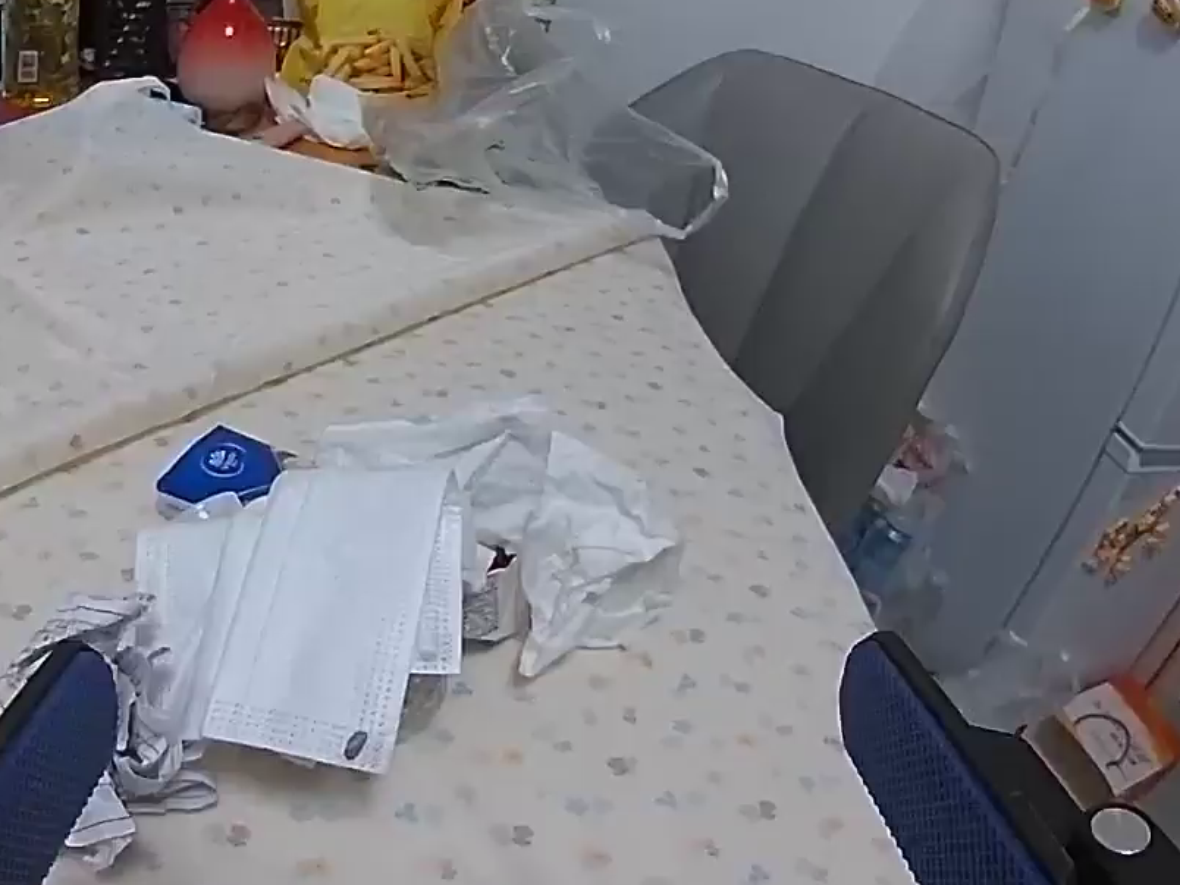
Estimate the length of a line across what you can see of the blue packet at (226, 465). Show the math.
Actual size ~ 5.6 cm
Opposite edges: (157, 478), (284, 455)
Size in the image = sqrt((284 - 157)**2 + (478 - 455)**2) = 129 px
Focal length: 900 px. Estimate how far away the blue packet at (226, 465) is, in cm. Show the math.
Depth = focal length * actual size / size in the image = 900 * 5.6 / 129 = 39.1 cm
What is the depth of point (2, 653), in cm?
28.6
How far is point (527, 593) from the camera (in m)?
0.321
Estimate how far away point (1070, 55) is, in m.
1.015
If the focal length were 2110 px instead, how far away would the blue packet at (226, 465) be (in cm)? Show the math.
Depth = focal length * actual size / size in the image = 2110 * 5.6 / 129 = 91.6 cm
